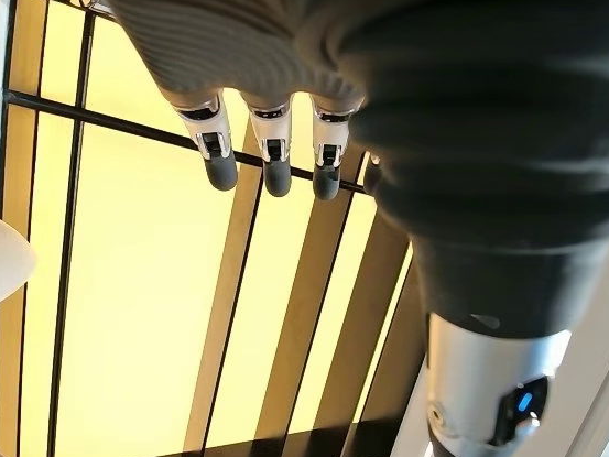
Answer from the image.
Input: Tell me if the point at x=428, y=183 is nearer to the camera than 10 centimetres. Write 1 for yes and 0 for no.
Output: 1
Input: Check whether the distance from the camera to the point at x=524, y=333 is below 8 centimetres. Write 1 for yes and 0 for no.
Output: 1
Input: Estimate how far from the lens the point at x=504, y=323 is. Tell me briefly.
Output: Around 6.1 centimetres.
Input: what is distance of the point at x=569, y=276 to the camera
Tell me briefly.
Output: Looks like 5.7 centimetres.
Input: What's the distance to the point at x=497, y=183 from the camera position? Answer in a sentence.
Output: It's about 5.3 centimetres away.
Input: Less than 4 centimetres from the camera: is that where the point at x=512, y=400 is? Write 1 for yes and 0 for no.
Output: 0
